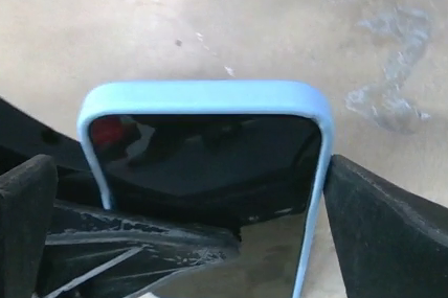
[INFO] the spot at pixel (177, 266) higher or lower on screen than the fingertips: lower
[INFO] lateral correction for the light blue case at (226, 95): right
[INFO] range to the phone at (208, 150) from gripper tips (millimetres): 8
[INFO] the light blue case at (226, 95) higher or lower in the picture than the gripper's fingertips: higher
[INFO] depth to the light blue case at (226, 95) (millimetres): 127
